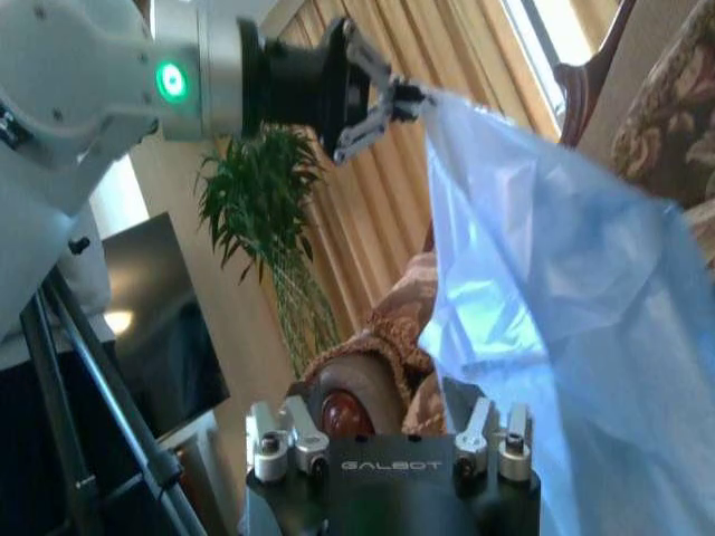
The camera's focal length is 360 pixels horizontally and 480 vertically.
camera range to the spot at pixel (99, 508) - 60 cm
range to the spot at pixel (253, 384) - 258 cm
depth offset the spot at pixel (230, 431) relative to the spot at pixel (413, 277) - 120 cm
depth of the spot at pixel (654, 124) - 112 cm
